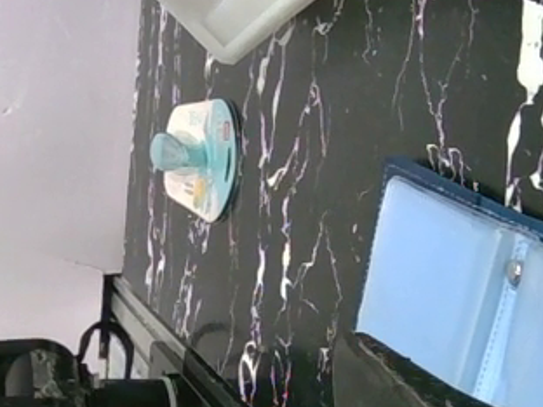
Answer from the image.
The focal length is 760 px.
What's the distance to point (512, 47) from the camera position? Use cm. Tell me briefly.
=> Measured from the camera, point (512, 47) is 24.4 cm away.
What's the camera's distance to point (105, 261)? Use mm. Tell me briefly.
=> The estimated depth of point (105, 261) from the camera is 798 mm.
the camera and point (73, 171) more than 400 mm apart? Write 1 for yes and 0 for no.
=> 1
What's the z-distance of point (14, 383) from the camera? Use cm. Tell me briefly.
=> The distance from the camera to point (14, 383) is 46.3 cm.
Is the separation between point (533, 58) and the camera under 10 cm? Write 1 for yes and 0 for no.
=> 0
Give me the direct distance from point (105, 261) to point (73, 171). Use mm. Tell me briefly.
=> Going straight from point (105, 261) to point (73, 171) covers 103 mm.
